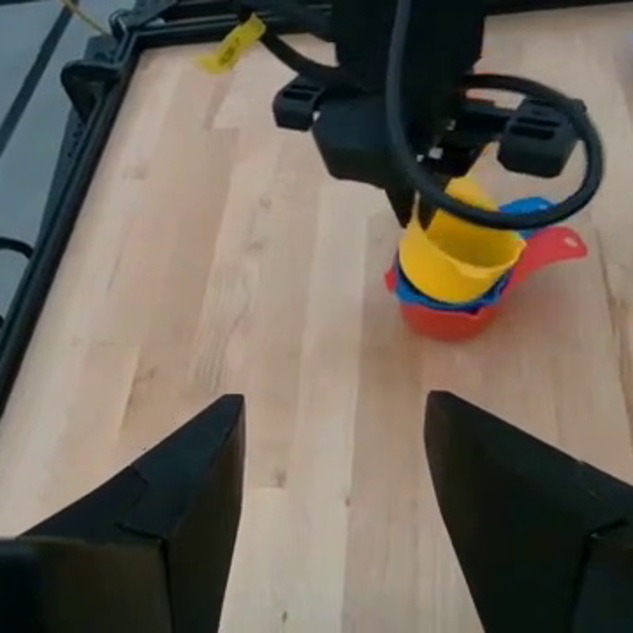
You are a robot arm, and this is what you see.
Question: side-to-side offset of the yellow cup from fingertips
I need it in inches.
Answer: 4.1 right

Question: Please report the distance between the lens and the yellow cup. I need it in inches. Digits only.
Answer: 14.5

